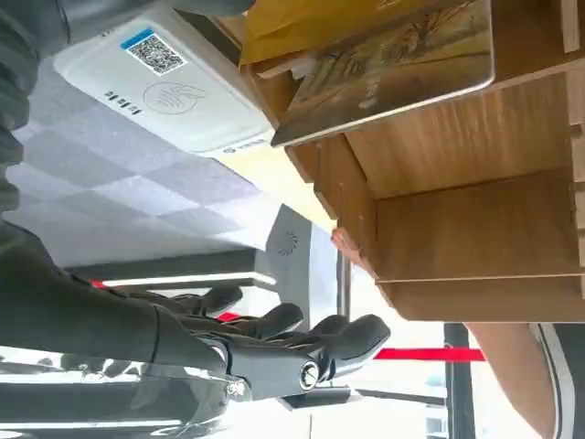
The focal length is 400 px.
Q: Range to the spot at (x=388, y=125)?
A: Approximately 20.4 centimeters.
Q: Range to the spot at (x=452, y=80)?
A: Approximately 8.4 centimeters.
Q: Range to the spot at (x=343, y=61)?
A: Approximately 12.4 centimeters.
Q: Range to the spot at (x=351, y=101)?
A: Approximately 10.1 centimeters.
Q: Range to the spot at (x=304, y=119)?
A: Approximately 10.7 centimeters.
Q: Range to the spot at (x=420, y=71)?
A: Approximately 9.4 centimeters.
